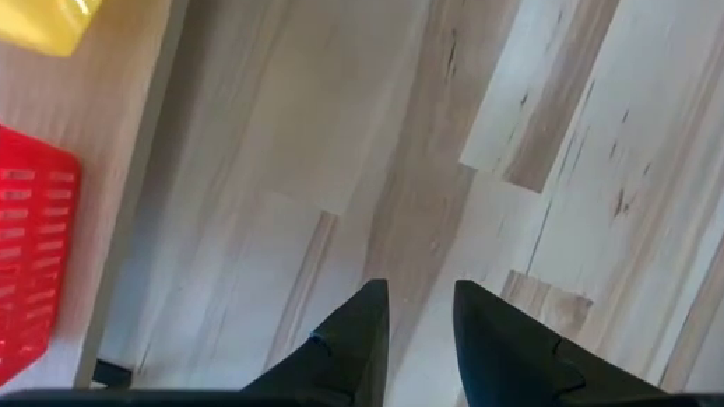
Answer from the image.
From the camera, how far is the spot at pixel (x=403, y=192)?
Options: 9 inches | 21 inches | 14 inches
9 inches
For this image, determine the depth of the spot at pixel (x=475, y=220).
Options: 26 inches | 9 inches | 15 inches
9 inches
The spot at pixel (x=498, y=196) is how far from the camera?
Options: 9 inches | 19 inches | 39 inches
9 inches
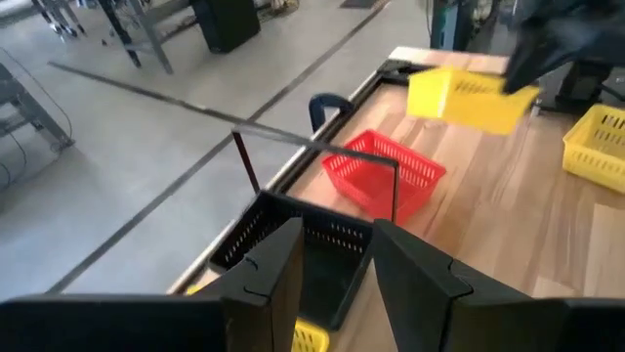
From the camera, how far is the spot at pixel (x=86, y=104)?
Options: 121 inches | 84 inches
121 inches
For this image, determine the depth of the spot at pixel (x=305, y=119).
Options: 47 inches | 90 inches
90 inches
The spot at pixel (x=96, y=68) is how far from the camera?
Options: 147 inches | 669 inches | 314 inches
147 inches
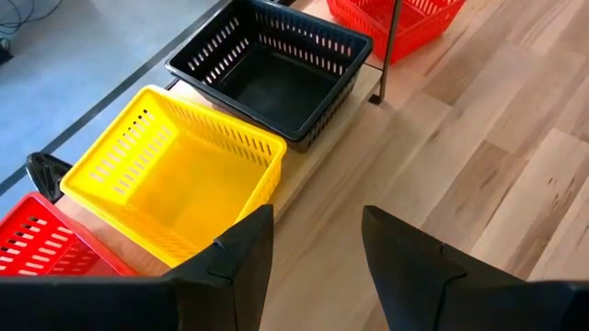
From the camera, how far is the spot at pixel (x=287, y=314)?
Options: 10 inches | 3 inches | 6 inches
10 inches
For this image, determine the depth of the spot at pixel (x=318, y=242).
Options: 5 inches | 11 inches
11 inches
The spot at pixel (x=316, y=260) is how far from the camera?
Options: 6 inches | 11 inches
11 inches
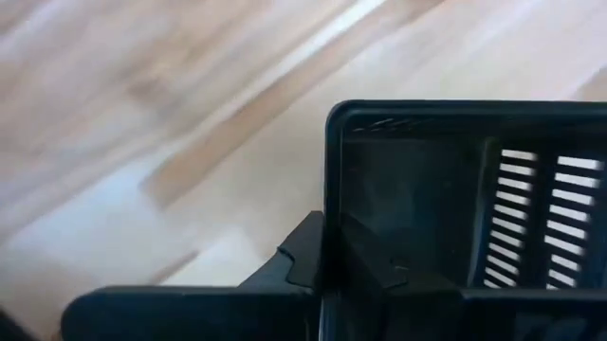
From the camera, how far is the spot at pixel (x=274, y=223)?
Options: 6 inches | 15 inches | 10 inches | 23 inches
6 inches
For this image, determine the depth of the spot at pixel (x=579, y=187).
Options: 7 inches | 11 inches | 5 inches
5 inches
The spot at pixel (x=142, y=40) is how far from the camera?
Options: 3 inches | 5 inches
5 inches
